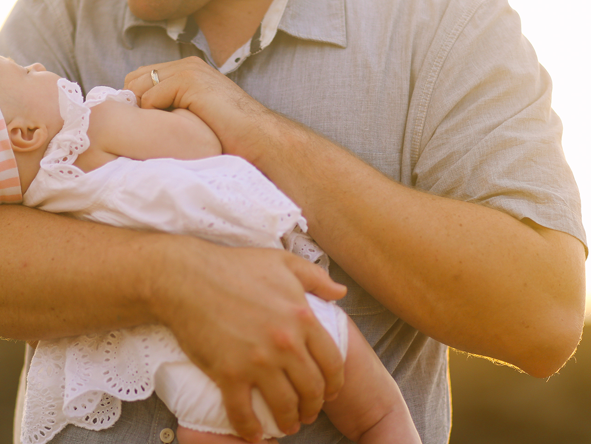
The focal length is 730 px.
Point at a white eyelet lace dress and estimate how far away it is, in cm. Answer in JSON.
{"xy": [153, 208], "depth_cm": 51.0}
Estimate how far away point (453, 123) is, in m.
0.547
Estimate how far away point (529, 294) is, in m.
0.506
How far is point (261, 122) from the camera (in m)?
0.556
